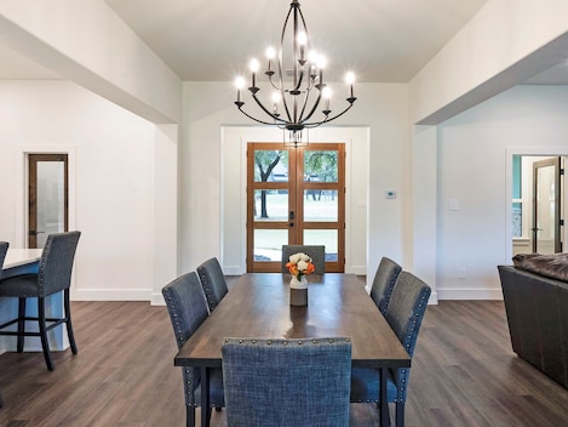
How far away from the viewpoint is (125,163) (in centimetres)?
526

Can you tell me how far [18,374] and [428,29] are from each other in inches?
175

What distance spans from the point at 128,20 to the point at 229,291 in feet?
8.23

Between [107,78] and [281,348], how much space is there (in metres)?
2.87

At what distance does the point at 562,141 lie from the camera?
16.7 ft

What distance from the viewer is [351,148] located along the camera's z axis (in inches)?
281

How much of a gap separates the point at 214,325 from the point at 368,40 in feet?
10.1

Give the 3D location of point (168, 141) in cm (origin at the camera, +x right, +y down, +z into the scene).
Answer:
(-145, -91, 506)

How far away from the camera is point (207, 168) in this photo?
525 cm

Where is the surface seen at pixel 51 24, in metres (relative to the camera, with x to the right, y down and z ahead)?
(-1.43, -1.16, 2.52)

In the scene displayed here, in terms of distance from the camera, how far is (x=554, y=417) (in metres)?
2.31

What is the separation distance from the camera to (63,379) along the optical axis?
3.05 meters

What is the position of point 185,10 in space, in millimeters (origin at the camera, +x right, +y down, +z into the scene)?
(-793, -1656, 3255)

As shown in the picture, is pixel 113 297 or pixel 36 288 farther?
pixel 113 297

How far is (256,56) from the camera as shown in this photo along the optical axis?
13.8ft

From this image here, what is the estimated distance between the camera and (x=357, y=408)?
254cm

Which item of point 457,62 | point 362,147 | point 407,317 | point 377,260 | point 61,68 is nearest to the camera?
point 407,317

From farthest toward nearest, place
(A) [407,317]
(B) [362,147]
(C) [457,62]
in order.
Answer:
(B) [362,147], (C) [457,62], (A) [407,317]

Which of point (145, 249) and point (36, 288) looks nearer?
point (36, 288)

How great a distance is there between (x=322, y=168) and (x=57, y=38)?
514cm

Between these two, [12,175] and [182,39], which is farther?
[12,175]

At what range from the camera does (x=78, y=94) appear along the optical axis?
5247 millimetres

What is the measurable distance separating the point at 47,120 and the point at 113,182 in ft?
3.77
